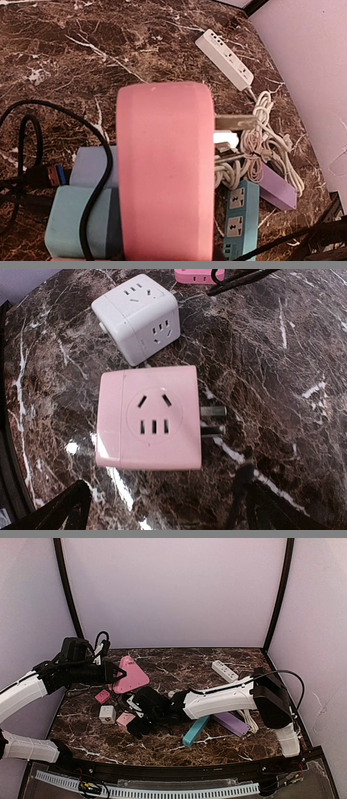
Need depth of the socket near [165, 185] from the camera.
around 7.5 centimeters
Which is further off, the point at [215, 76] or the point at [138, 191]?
the point at [215, 76]
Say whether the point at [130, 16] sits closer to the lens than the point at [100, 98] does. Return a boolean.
false
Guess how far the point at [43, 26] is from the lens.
around 34.7 centimeters
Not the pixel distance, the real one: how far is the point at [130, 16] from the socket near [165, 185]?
around 46.8 centimeters
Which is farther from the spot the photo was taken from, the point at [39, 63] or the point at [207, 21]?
the point at [207, 21]
